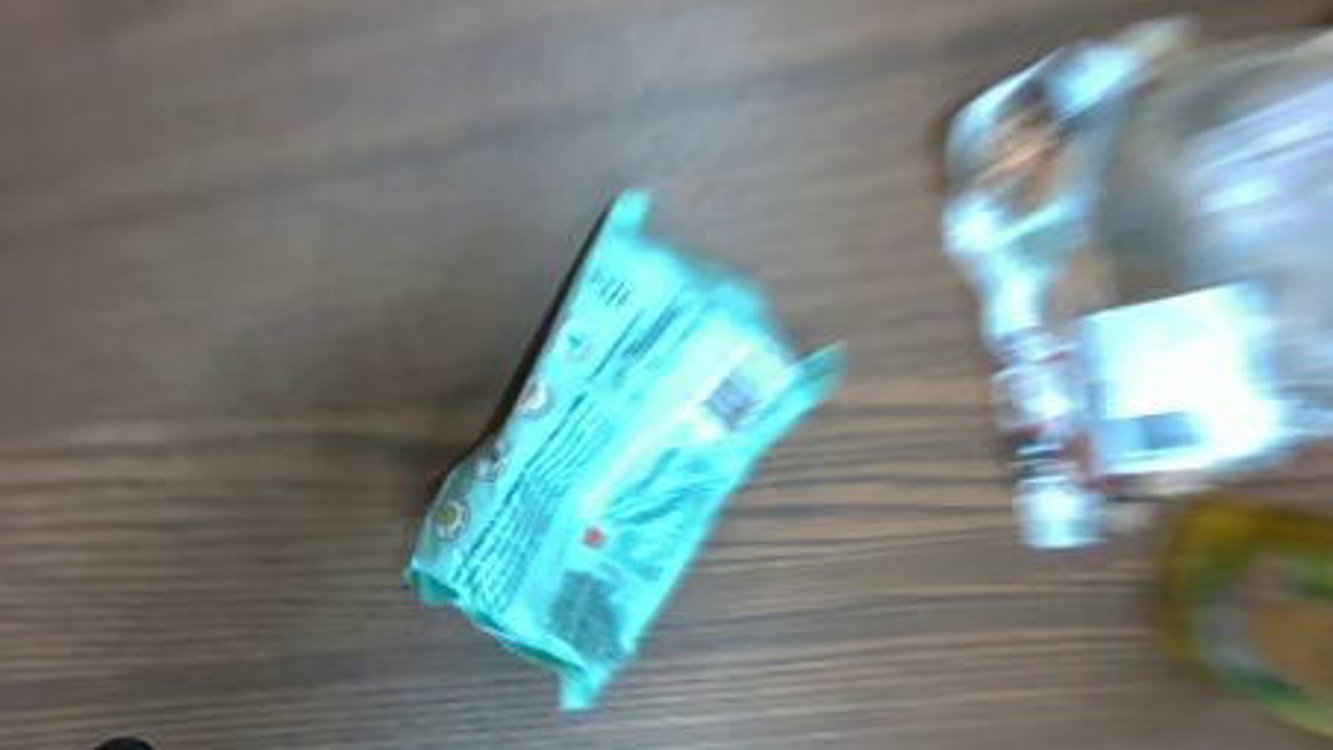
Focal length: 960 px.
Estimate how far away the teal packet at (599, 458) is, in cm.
26.9
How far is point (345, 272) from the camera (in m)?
0.269
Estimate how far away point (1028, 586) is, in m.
0.312
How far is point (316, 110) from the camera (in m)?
0.261
